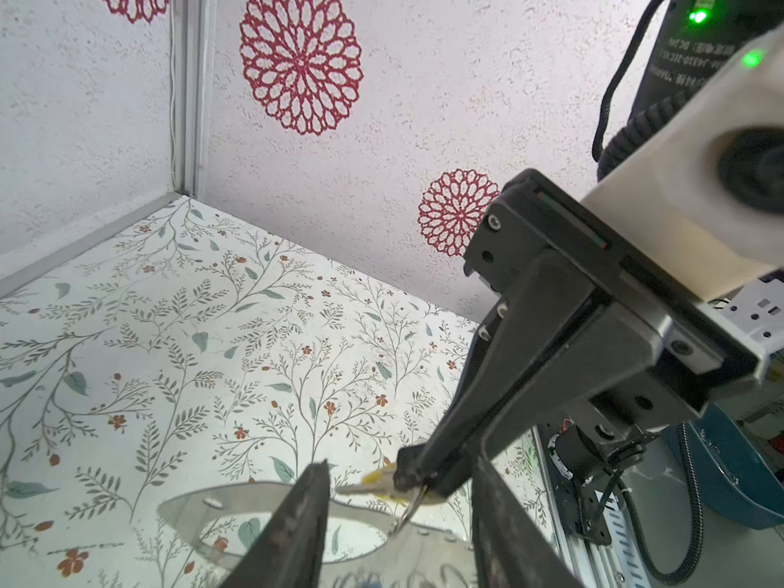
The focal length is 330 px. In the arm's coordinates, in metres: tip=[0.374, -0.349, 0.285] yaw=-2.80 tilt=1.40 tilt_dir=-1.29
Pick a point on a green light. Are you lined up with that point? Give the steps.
Green light: pixel (751, 60)
Going straight down, the gripper lands: below the image
Error right in the image ≈ 0.021 m
Error up in the image ≈ 0.017 m
Image right, in the arm's axes = (cos(yaw), sin(yaw)) = (cos(-2.80), sin(-2.80)) = (-0.942, -0.335)
Image up, in the arm's axes = (-sin(yaw), cos(yaw)) = (0.335, -0.942)
Move = error right × image right + error up × image up = 0.021 × (-0.942, -0.335) + 0.017 × (0.335, -0.942) = (-0.014, -0.023) m
Goal = tip + move = (0.374, -0.349) + (-0.014, -0.023) = (0.360, -0.372) m
Length of the move = √((-0.014)² + (-0.023)²) = 0.027 m
Lined up (within 0.02 m)? 0.027 ≥ 0.02, so no
